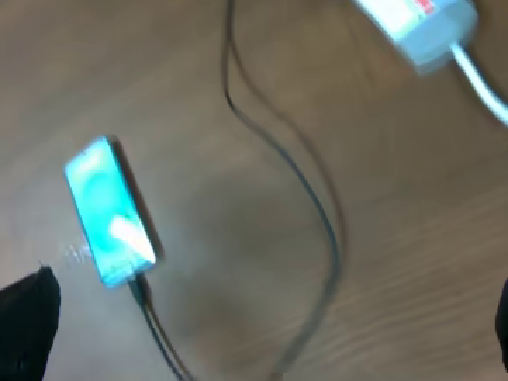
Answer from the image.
Question: Tell me whether the phone sits left of the fingers. Answer in JSON.
Answer: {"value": true}

Question: would 60 cm of forward travel leave the gripper short of the phone
Answer in JSON.
Answer: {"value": false}

